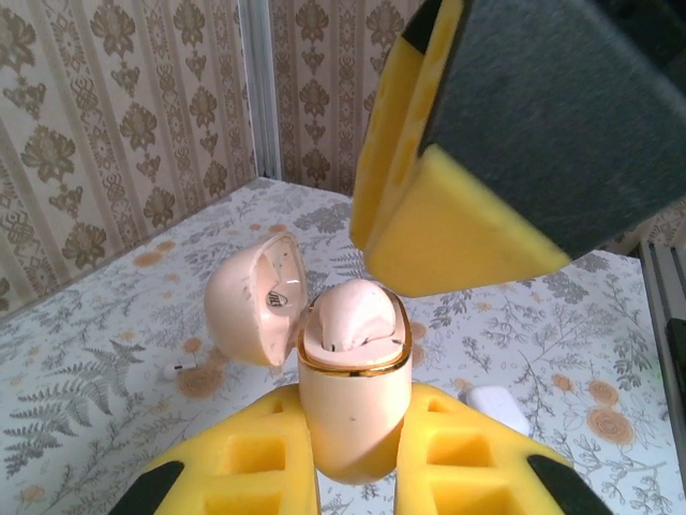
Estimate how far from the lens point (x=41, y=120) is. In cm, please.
The depth is 51.7 cm.
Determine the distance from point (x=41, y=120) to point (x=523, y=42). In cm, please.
62.7 cm
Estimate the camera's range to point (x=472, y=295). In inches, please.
21.8 in.
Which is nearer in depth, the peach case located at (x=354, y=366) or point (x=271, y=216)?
The peach case located at (x=354, y=366).
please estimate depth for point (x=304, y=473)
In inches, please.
About 2.4 in from the camera.
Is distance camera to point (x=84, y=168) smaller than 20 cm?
nope
